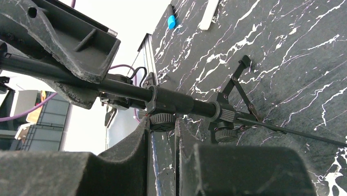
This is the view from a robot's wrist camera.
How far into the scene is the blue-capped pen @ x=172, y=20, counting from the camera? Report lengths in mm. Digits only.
504
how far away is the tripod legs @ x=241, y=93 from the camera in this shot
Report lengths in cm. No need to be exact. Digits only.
23
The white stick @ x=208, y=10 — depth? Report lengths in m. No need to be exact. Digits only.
0.37
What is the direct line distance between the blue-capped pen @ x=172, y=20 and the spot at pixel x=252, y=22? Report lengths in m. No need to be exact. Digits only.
0.28
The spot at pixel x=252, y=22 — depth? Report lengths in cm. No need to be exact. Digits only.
28
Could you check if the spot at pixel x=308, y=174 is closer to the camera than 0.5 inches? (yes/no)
No
